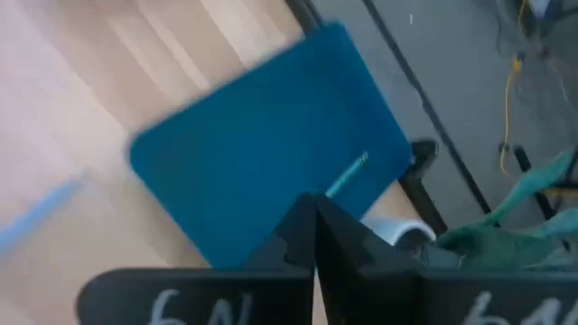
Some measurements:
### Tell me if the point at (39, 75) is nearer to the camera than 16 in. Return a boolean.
True

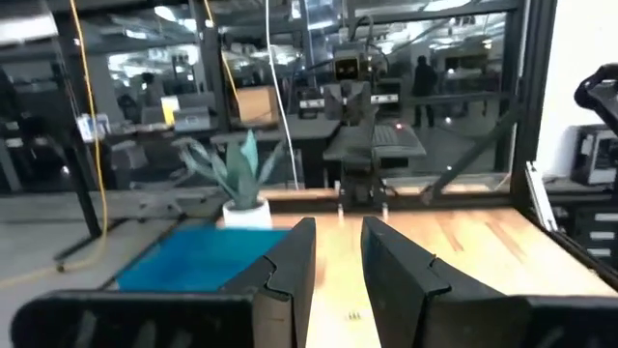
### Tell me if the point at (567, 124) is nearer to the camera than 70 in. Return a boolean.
False

